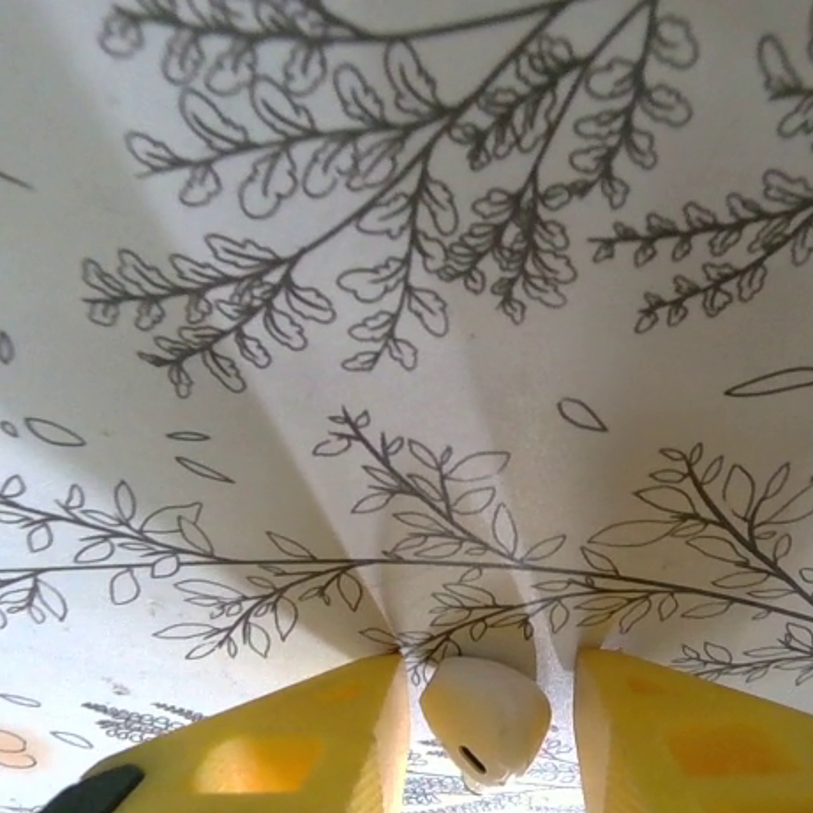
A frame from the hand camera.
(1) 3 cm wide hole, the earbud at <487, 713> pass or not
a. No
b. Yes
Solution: b.
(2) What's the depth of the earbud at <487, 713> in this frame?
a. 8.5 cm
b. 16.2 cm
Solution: a.
